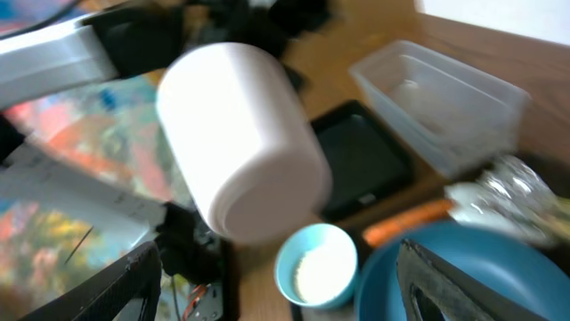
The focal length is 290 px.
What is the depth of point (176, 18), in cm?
25.0
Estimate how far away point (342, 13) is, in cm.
87.4
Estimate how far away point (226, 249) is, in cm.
56.4
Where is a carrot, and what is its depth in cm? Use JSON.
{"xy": [430, 212], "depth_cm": 40.3}
